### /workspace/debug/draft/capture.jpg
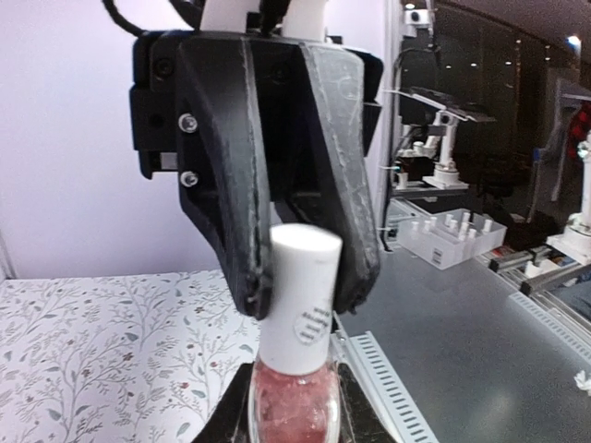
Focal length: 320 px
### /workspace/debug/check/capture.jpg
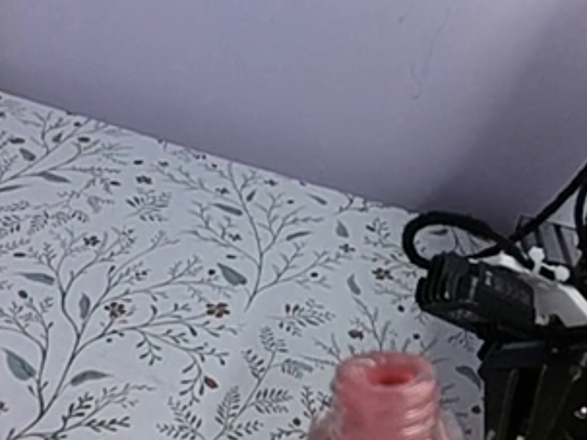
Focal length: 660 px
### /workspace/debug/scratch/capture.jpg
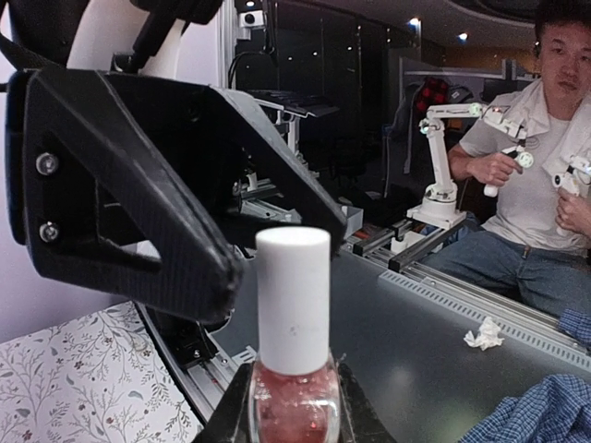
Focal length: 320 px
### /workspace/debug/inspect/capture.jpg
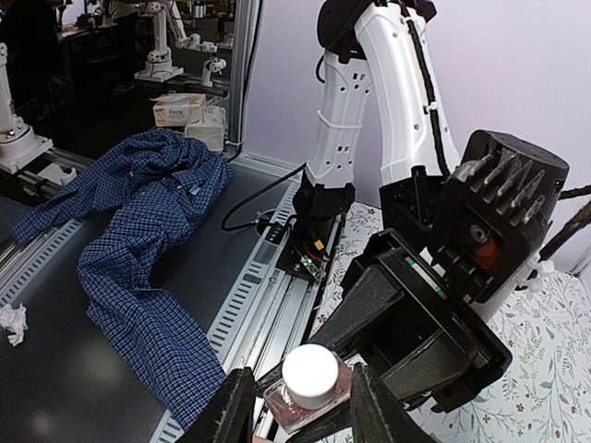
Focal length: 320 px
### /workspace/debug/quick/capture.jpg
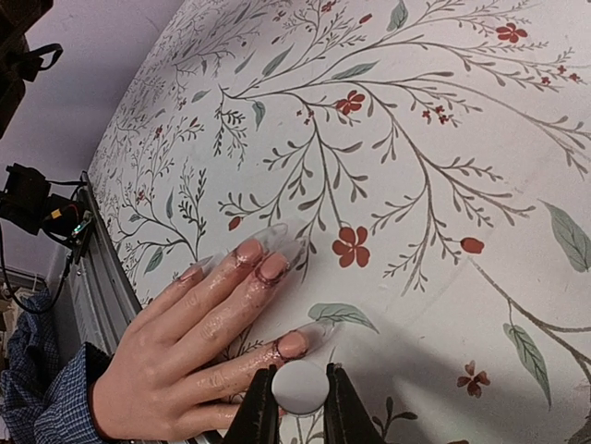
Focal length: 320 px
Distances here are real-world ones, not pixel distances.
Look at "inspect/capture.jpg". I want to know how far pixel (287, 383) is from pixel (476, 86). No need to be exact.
25 inches
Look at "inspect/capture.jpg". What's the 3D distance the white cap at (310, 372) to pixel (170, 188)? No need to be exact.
23 inches
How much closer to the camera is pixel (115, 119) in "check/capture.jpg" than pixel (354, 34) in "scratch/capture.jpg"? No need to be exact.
119 inches
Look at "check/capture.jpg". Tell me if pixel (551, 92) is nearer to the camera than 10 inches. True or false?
false
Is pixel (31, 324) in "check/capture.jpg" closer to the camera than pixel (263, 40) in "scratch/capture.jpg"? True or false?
true
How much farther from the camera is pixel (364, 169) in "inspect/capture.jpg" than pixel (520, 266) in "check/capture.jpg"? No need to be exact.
16 inches
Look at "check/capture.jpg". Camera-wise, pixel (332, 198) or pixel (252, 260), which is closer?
pixel (252, 260)
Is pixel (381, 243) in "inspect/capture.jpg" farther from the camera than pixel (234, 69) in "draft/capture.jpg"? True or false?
true
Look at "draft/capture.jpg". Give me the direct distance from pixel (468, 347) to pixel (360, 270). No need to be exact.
20 inches
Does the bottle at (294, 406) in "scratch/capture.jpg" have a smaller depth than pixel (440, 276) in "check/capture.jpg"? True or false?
true
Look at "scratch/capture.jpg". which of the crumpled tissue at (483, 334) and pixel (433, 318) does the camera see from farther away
pixel (433, 318)
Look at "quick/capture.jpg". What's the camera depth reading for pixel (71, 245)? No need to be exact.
17 inches
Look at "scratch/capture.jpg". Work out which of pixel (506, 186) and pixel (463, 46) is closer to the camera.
pixel (506, 186)
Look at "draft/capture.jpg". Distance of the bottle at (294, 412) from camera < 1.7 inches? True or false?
false
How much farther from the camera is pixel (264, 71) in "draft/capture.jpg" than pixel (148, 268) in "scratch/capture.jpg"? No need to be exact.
1 inch
